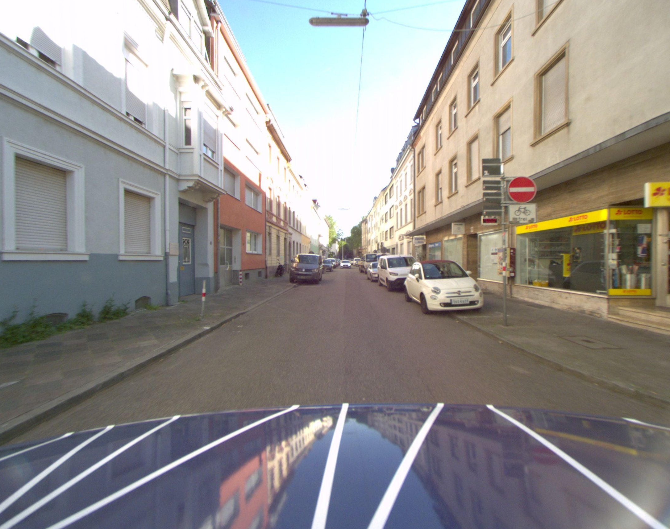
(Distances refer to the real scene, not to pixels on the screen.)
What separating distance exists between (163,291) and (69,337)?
10.7 ft

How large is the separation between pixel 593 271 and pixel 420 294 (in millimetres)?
4386

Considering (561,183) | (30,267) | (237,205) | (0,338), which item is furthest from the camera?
(237,205)

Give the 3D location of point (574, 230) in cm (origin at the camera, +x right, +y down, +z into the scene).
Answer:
(672, -94, 759)

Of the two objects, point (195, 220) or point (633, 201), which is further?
point (195, 220)

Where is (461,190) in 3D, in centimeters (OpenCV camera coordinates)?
(668, -386, 1446)

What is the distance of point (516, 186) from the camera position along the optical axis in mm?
5883

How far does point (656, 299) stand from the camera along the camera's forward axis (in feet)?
19.8

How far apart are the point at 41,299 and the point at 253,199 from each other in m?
13.5

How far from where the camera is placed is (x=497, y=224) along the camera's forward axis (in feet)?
34.4

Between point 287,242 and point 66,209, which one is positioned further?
point 287,242

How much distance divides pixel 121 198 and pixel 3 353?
4285 mm

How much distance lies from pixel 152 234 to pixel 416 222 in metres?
20.2

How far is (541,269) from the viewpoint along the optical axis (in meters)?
9.40

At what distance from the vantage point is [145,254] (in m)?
8.66

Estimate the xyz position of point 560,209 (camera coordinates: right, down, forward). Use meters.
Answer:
(6.27, -1.51, 7.52)

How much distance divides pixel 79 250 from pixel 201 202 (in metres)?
5.46

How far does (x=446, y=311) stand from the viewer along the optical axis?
23.7ft

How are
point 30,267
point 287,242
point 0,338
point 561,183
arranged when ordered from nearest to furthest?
point 0,338 < point 30,267 < point 561,183 < point 287,242

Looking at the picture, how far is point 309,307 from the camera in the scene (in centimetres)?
983

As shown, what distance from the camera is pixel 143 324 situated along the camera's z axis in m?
7.13

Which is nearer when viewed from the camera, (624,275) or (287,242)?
(624,275)

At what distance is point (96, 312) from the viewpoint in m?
6.76
